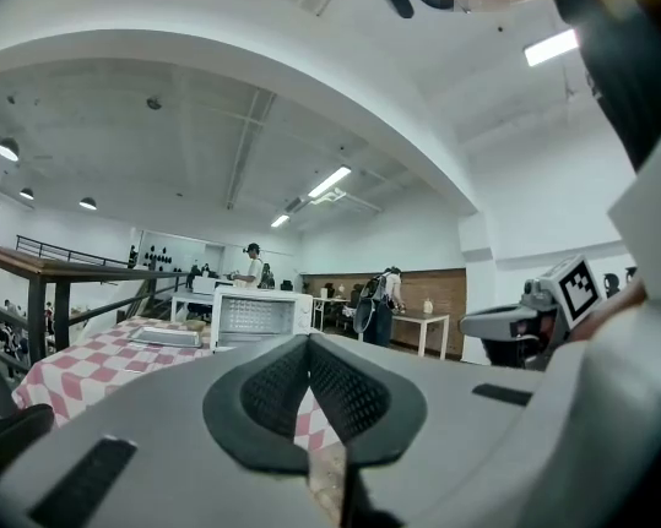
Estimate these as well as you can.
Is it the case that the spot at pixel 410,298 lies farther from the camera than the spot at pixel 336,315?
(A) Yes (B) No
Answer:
B
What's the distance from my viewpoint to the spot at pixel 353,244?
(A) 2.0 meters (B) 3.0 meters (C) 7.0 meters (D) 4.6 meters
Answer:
D
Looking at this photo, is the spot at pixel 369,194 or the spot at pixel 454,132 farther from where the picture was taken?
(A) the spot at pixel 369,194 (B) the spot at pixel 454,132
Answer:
A
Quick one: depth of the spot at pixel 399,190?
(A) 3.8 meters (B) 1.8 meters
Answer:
A
